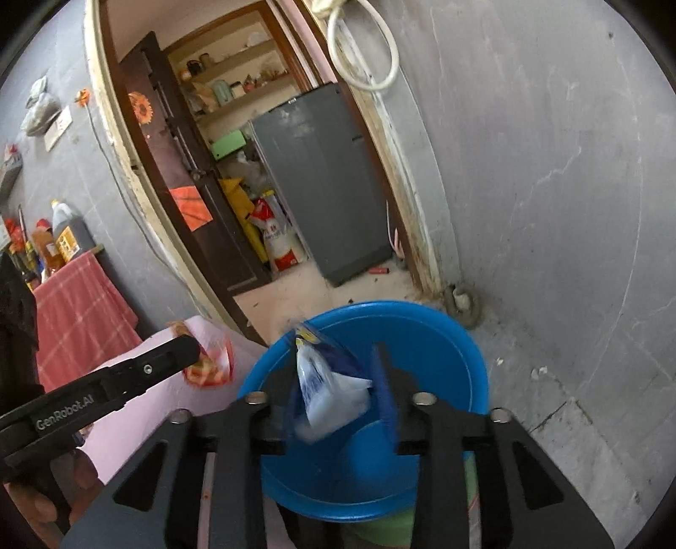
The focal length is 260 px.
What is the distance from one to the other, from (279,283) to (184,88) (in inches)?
65.03

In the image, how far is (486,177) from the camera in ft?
1.586

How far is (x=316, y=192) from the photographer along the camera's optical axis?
1.021m

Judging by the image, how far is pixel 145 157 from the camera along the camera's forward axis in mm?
593

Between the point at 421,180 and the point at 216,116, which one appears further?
the point at 216,116

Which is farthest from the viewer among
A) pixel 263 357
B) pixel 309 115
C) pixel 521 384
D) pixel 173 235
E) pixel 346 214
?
pixel 346 214

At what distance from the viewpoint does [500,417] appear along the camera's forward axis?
6.3 centimetres

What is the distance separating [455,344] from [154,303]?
0.861 meters

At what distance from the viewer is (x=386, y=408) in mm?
82

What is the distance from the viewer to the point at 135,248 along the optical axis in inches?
24.62

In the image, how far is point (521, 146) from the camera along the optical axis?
0.327 meters

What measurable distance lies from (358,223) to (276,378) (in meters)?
1.070

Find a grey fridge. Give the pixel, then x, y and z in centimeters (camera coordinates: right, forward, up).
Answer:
(321, 182), at (-5.6, 100.8, 40.8)

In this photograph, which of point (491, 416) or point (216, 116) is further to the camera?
point (216, 116)

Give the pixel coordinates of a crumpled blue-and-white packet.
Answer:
(325, 393)

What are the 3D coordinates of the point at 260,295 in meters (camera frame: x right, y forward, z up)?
(-0.451, 1.523, -0.084)

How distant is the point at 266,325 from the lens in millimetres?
1233

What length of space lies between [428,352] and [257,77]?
2085mm

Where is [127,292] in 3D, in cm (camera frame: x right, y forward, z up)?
(-69.7, 66.8, -3.7)
